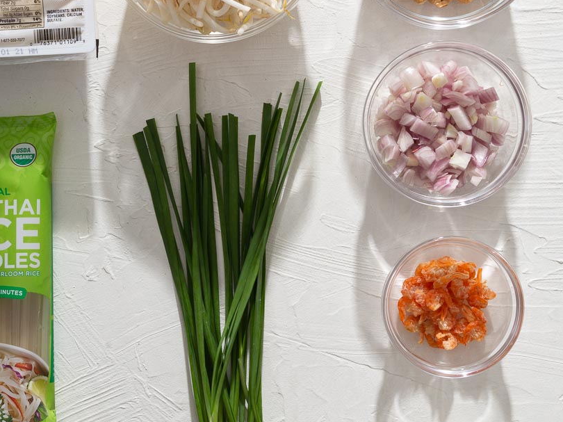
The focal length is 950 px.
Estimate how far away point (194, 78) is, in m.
0.596
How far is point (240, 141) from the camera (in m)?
0.609
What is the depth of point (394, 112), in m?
0.583
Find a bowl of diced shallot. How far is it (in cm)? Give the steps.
Position in the image: (446, 124)
Edges: (363, 126), (529, 121)
Size in the image = √((529 - 363)² + (126 - 121)²) = 166 px
Actual size ≈ 10.3 cm
Distance = focal length · actual size / size in the image = 950 · 10.3 / 166 = 58.9 cm
